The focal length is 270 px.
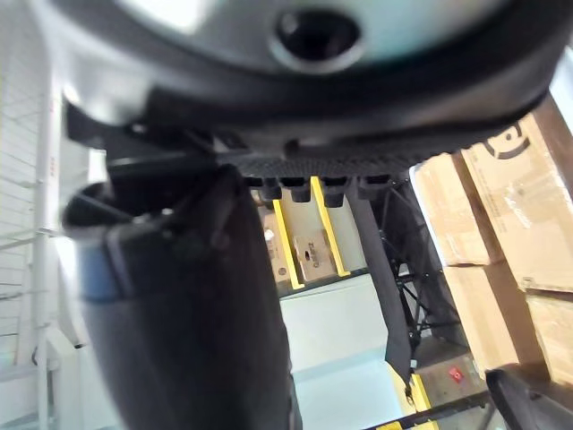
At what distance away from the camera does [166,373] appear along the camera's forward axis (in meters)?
0.06

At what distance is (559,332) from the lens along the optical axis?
1.166ft

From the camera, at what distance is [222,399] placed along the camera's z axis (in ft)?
0.21

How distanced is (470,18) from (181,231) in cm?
6.2

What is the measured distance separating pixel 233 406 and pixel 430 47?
8.7cm

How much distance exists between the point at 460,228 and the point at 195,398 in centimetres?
57.1

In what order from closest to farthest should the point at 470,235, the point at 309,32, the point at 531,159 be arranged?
the point at 309,32 < the point at 531,159 < the point at 470,235

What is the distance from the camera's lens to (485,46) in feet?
0.16

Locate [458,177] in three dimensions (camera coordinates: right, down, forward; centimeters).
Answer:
(29.2, -7.2, 47.9)

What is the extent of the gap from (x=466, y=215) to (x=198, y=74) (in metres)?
0.55

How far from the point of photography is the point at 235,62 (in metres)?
0.05

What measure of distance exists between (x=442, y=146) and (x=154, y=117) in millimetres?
61

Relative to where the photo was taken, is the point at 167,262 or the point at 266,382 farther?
the point at 266,382

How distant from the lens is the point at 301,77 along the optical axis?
0.163 feet

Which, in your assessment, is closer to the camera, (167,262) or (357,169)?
(167,262)

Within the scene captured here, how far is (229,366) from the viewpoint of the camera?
0.206 ft

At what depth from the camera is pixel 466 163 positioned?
478mm

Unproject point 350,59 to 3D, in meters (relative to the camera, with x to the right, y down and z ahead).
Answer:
(0.010, -0.028, 0.049)

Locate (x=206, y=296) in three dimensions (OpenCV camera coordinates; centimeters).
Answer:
(-1.8, 1.6, 5.6)

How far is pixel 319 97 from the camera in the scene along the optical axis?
0.170 feet

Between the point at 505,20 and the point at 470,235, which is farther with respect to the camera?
the point at 470,235

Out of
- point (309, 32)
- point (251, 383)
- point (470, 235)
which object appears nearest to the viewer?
point (309, 32)

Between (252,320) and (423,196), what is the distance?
0.65m
